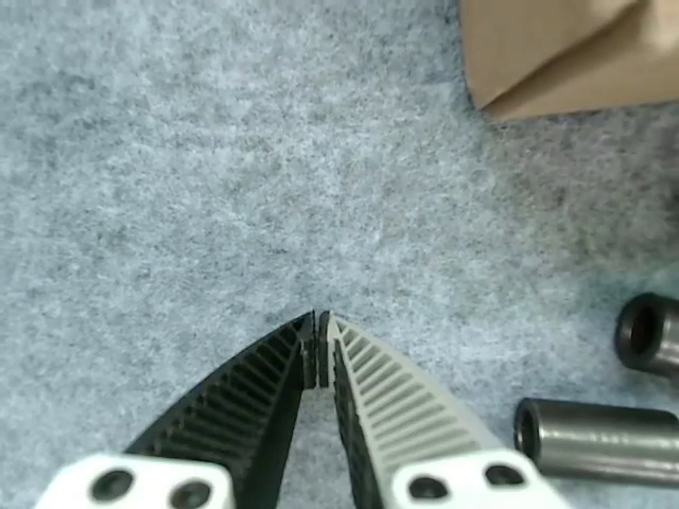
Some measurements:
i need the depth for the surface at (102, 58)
Around 11.7 centimetres
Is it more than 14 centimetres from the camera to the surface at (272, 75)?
No
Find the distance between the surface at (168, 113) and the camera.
Around 11.8 centimetres
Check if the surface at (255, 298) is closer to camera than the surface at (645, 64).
No
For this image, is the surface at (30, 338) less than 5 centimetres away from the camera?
No
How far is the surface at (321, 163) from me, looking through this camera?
Around 11.8 centimetres
